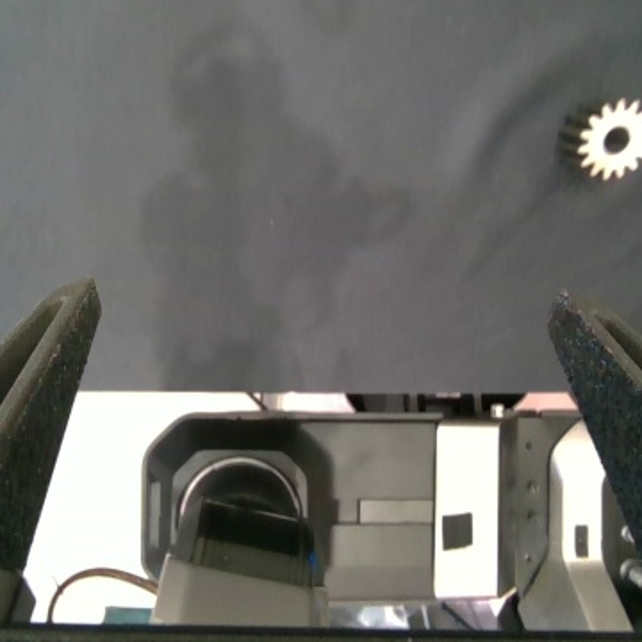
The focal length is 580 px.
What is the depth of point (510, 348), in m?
0.392
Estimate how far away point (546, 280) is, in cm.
37.3
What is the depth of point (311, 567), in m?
0.286
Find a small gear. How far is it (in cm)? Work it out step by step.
Location: (607, 136)
Edges: (600, 106), (619, 177)
Apparent size = √((619 - 600)² + (177 - 106)²) = 73 px
Physical size ≈ 4.1 cm
Distance from the camera = focal length × physical size / apparent size = 580 × 4.1 / 73 = 32.6 cm
